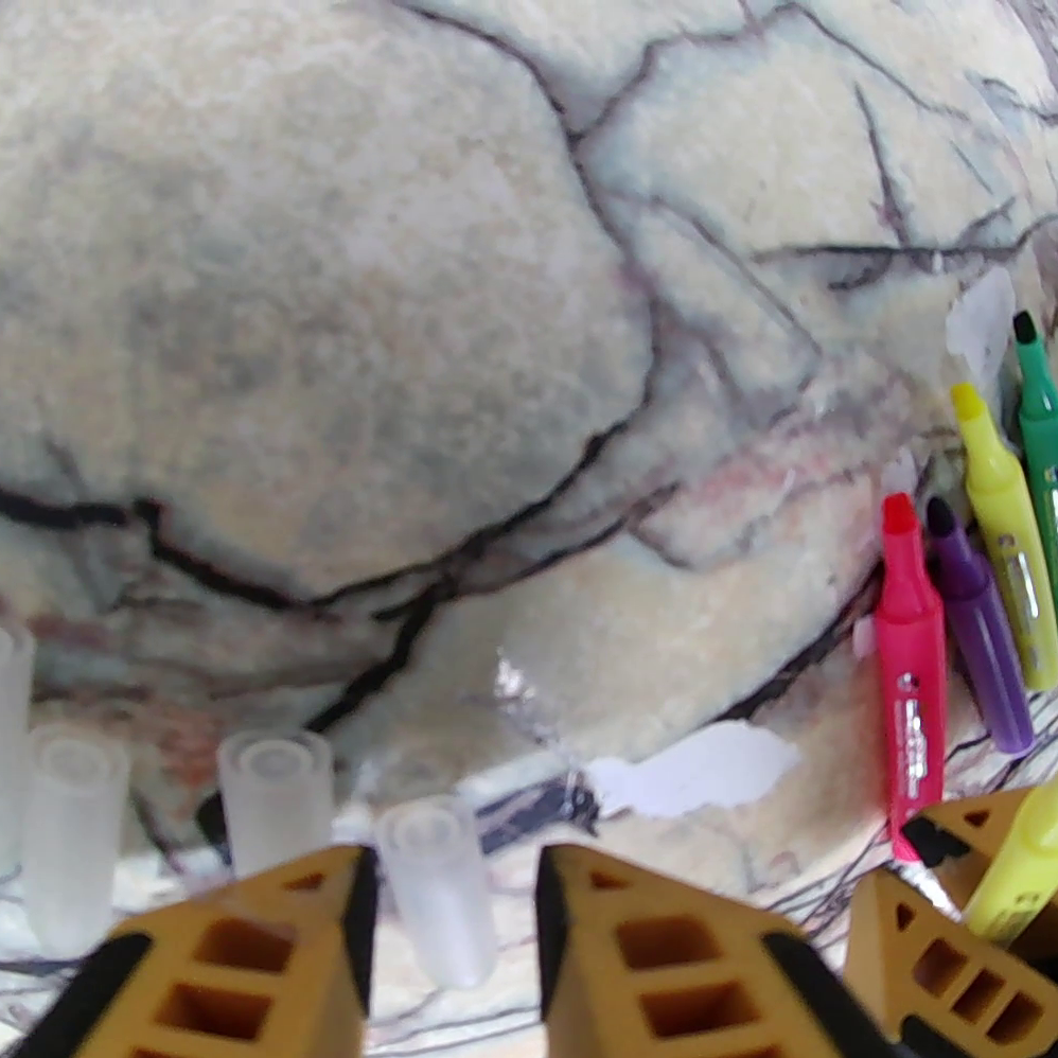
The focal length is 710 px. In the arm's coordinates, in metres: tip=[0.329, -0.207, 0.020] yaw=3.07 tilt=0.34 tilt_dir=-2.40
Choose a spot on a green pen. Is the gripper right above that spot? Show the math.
Green pen: pixel (1045, 416)
Spot straight below the gripper: (402, 800)
Error right in the picture ≈ 0.148 m
Error up in the picture ≈ 0.065 m
Picture right, in the arm's axes = (cos(yaw), sin(yaw)) = (cos(3.07), sin(3.07)) = (-0.997, 0.072)
Picture up, in the arm's axes = (-sin(yaw), cos(yaw)) = (-0.072, -0.997)
Move = error right * picture right + error up * picture up = 0.148 * (-0.997, 0.072) + 0.065 * (-0.072, -0.997) = (-0.152, -0.054) m
New position = tip + move = (0.329, -0.207) + (-0.152, -0.054) = (0.177, -0.261) m
Distance to move = sqrt((-0.152)^2 + (-0.054)^2) = 0.161 m
Lined up (within 0.02 m)? 0.161 >= 0.02, so no
